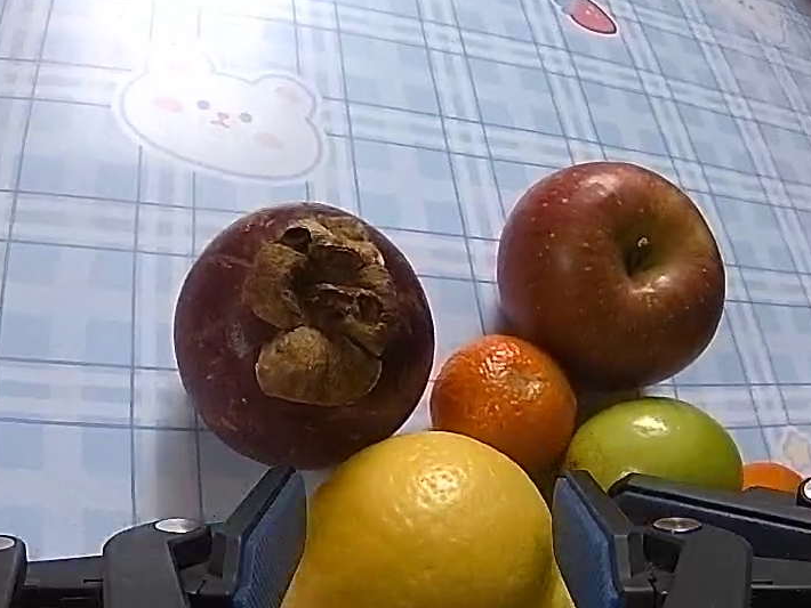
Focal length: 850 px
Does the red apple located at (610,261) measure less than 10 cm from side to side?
yes
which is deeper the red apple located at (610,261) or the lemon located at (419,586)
It would be the red apple.
